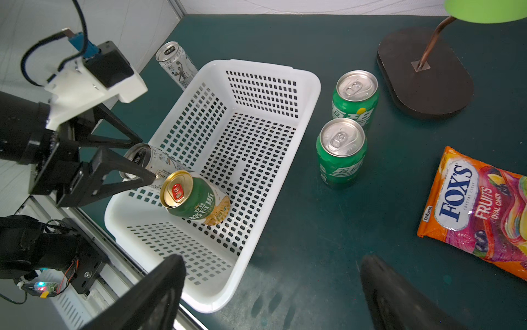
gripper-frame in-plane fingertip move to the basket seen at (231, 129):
Left 9.1 cm, down 4.7 cm
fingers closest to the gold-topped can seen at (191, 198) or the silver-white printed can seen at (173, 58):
The gold-topped can
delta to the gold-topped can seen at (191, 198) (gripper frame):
Left 11.2 cm, down 7.4 cm, forward 15.1 cm
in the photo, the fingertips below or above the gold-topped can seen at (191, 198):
Below
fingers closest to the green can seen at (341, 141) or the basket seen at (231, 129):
The green can
